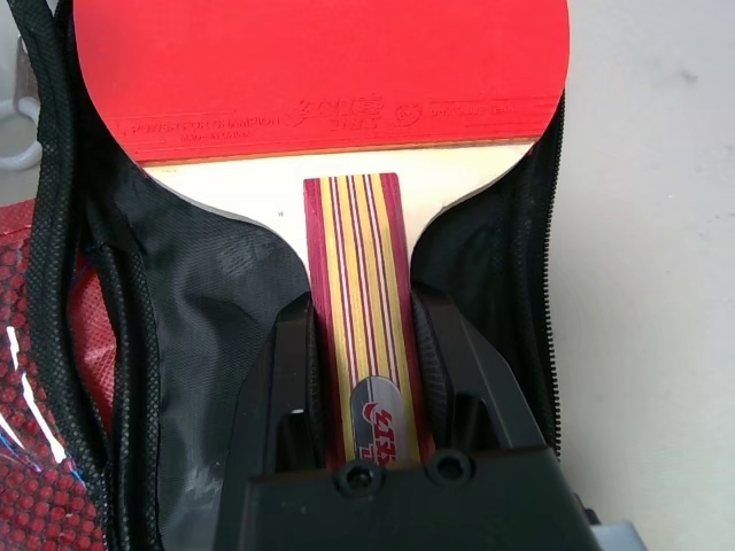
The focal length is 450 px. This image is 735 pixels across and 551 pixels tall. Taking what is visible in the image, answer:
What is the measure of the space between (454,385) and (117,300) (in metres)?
0.094

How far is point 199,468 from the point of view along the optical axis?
0.401ft

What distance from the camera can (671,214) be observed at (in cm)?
14.0

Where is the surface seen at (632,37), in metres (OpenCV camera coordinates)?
(0.091, -0.080, 0.150)

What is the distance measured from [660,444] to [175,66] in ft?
0.548

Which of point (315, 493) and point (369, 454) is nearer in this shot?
point (315, 493)

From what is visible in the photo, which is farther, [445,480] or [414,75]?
[414,75]

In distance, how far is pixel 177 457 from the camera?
4.87 inches

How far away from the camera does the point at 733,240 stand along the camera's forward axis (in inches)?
5.45

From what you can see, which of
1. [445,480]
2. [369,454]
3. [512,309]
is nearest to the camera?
[445,480]

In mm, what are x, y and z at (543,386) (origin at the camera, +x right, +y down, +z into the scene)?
(52, 32, 129)

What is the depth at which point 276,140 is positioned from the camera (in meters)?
0.111

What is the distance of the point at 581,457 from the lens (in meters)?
0.128

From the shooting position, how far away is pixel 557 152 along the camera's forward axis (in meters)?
0.142

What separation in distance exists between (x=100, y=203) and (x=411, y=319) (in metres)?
0.095

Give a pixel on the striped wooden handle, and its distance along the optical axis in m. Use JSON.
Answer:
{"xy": [363, 287], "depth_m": 0.104}

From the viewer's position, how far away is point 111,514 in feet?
0.383

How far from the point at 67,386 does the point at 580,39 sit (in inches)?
7.36
